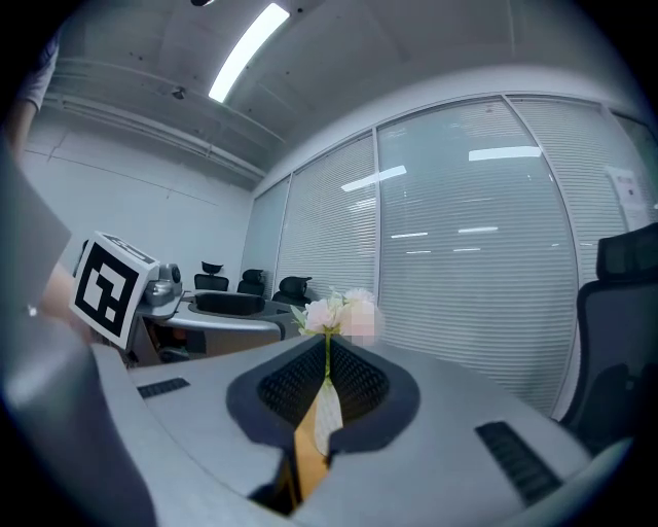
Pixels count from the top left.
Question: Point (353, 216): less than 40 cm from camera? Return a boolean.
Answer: false

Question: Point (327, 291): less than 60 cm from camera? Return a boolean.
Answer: false

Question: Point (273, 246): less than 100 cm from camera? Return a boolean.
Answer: false

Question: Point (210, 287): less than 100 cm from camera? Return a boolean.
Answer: false

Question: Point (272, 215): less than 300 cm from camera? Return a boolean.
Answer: true

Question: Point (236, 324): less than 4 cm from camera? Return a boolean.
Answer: false

